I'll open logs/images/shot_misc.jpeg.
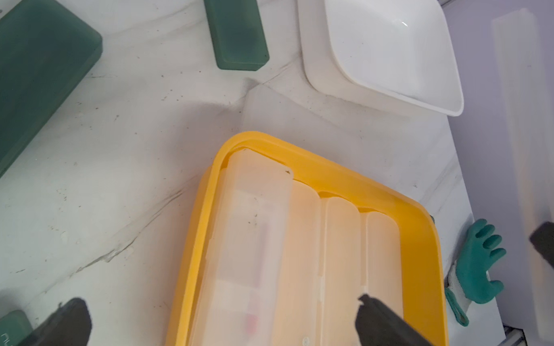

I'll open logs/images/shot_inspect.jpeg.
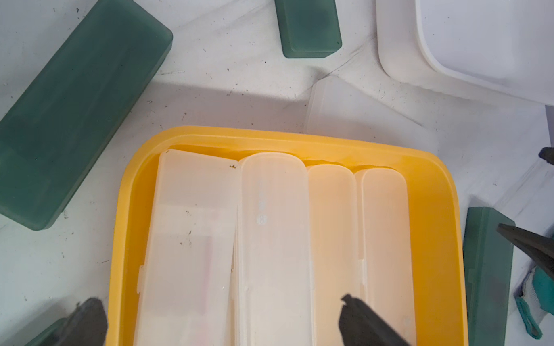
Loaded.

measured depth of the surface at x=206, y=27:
27.9 cm.
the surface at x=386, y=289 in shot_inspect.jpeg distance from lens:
33.8 cm.
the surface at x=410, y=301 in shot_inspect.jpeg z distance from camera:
35.1 cm.
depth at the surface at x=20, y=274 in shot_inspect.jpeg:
18.9 cm.
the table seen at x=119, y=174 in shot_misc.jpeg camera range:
24.3 cm.
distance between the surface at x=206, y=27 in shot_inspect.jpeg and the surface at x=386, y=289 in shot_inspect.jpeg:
33.6 cm.
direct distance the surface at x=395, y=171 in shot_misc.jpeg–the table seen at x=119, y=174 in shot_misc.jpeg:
46.2 cm.
